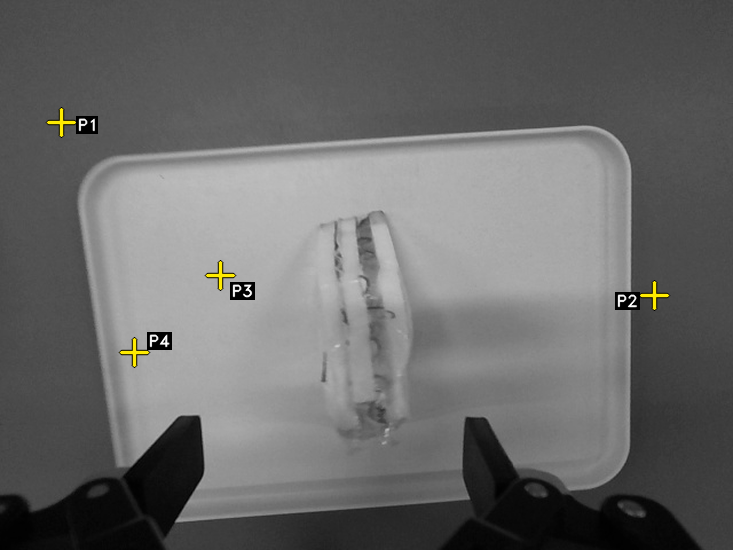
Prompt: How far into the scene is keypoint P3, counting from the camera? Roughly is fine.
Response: 0.32 m

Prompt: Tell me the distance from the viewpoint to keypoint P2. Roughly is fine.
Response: 0.33 m

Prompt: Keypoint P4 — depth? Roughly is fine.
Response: 0.32 m

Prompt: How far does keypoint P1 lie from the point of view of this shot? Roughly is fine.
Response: 0.30 m

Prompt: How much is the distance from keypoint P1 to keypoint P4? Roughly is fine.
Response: 0.17 m

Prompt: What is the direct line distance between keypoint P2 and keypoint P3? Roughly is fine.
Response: 0.32 m

